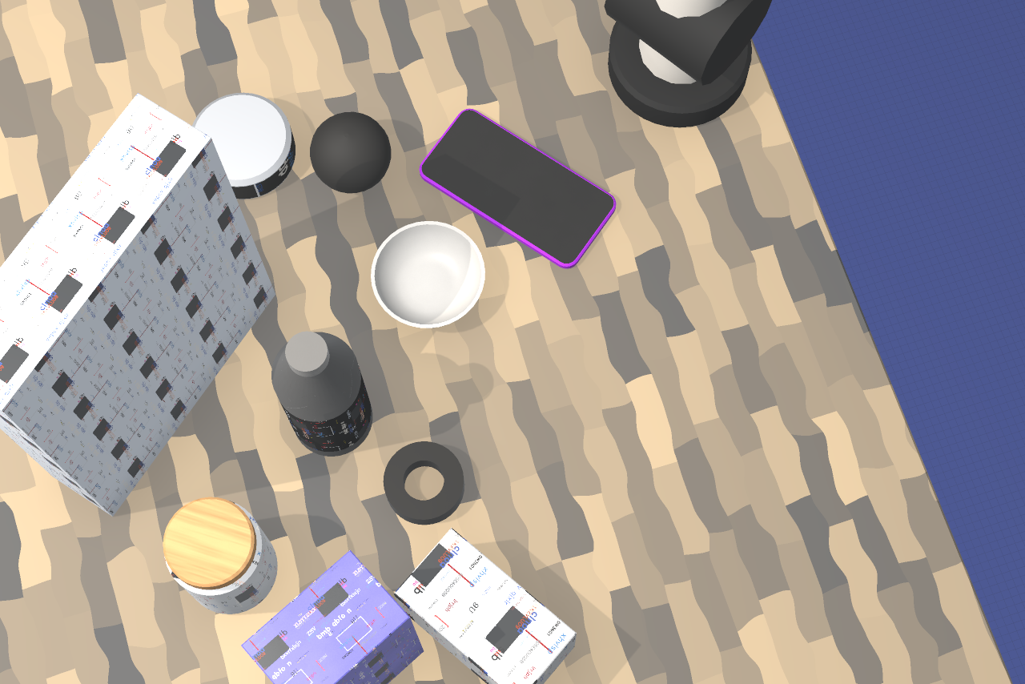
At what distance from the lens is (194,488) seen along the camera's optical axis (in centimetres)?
137.6

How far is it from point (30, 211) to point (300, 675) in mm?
509

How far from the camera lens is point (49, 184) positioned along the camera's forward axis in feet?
4.790

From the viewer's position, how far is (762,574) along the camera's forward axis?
1350 mm

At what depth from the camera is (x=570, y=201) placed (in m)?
1.441

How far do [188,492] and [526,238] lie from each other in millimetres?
341

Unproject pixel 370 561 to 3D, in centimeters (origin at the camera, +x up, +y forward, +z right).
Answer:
(-17.1, 135.6, -11.1)

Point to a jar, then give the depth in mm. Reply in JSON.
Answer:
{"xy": [219, 555], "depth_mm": 1250}

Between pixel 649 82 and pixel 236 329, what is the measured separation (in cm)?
39.6

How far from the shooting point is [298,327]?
4.651 feet

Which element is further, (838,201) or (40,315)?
(838,201)

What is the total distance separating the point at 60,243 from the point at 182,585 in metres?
0.286

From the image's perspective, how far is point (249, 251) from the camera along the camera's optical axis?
1318mm

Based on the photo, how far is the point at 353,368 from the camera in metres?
1.275

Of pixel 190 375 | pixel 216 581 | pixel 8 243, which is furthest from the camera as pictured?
pixel 8 243

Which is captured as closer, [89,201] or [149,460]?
[89,201]

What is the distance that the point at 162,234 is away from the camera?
1.155 meters

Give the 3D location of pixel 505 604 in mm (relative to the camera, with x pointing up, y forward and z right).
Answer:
(-192, 1275, -5)
